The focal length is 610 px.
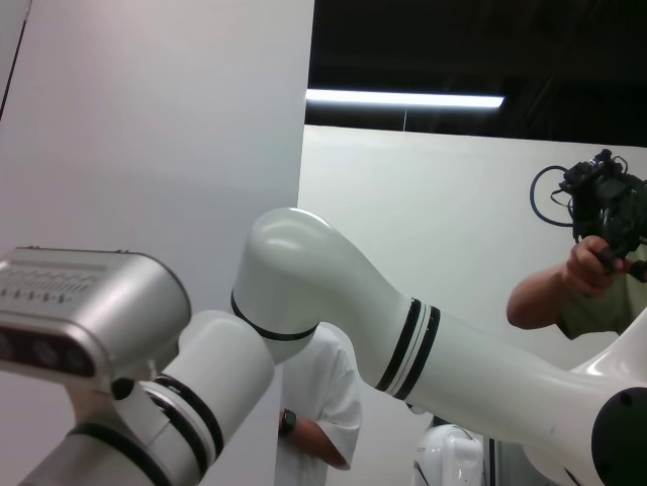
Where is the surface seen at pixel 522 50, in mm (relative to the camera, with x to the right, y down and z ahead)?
(1275, -1211, 3850)

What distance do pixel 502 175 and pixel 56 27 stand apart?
2790 mm

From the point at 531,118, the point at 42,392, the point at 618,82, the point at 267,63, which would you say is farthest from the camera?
the point at 531,118

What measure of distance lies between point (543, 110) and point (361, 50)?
1.301 meters

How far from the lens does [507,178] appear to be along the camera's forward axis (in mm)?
3297

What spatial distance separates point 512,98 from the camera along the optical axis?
13.767 ft

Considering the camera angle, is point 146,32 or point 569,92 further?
point 569,92

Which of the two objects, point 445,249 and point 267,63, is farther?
point 445,249

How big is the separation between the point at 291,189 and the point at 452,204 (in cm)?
251.4

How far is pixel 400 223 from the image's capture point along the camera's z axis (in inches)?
123.42

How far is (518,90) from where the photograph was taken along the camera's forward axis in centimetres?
412.4

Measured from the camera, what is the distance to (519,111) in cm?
429.4

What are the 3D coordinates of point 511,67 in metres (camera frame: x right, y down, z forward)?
(1.251, -1.145, 3.989)

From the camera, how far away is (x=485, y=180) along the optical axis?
3.281 meters

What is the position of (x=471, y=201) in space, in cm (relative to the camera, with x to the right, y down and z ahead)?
(81.2, -22.8, 322.5)

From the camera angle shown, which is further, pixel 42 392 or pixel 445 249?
pixel 445 249

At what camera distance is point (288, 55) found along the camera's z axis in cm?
88.0

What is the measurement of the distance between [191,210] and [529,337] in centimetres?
236.6

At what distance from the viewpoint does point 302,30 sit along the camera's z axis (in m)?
0.898

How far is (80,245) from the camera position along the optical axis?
768 mm

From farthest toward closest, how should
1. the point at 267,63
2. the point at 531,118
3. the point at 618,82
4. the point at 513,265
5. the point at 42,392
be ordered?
the point at 531,118 → the point at 618,82 → the point at 513,265 → the point at 267,63 → the point at 42,392

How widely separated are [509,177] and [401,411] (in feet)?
4.612

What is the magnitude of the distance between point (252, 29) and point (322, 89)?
3.634m
